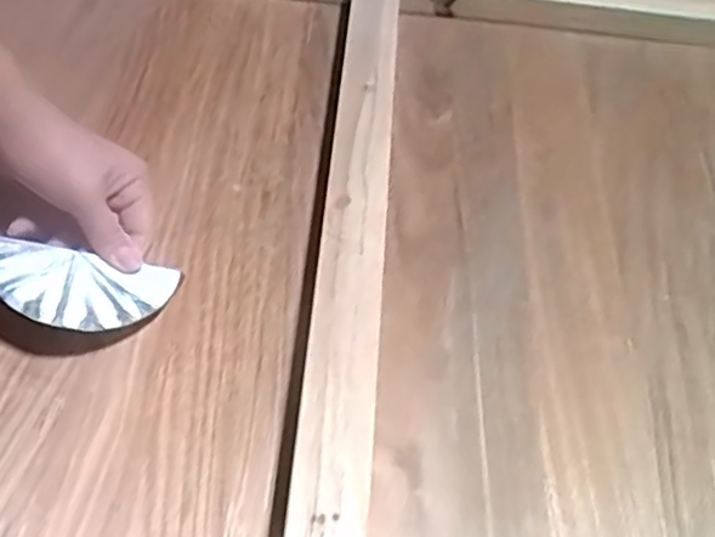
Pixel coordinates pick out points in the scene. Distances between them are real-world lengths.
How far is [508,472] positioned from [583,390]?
0.242ft

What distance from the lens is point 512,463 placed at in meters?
0.413

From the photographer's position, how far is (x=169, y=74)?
59.6 cm

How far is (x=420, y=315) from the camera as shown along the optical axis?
471mm

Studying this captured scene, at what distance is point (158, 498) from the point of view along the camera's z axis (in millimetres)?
388

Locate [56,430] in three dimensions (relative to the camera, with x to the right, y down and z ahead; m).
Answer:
(-0.173, 0.093, 0.412)

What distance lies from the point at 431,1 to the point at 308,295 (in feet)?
1.040

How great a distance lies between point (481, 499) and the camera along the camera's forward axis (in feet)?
1.318

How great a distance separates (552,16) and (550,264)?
268mm

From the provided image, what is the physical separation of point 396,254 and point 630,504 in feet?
0.710

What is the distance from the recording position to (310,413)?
391 millimetres

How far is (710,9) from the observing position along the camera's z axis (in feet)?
2.124

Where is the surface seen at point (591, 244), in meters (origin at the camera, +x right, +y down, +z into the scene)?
(0.166, -0.017, 0.500)

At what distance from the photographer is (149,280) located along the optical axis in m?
0.454

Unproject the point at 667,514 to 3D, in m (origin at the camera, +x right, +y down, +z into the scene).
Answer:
(0.176, 0.140, 0.400)

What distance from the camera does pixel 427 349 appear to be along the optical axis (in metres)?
0.454

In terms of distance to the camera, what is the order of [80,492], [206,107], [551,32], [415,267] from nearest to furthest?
[80,492]
[415,267]
[206,107]
[551,32]

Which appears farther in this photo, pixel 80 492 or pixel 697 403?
pixel 697 403

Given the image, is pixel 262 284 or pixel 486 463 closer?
pixel 486 463

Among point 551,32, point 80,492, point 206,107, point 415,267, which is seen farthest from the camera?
point 551,32

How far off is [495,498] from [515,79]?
14.81 inches

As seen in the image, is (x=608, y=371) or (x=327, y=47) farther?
(x=327, y=47)

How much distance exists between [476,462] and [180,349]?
19.2cm
